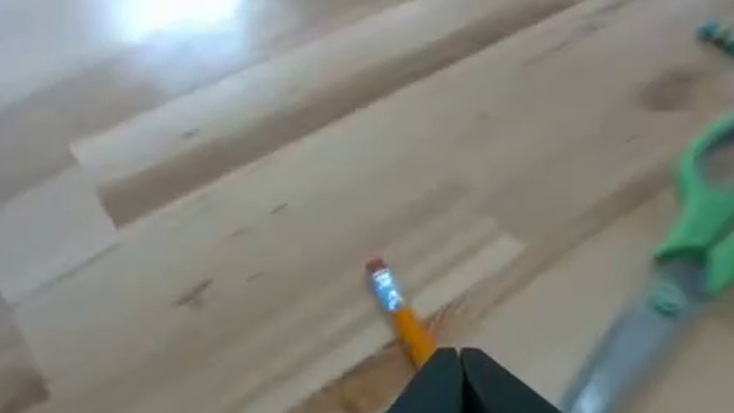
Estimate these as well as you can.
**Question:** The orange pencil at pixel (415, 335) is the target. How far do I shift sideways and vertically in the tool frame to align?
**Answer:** 1.0 centimeters left and 2.1 centimeters down

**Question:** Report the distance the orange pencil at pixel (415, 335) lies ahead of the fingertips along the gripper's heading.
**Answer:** 6.3 centimeters

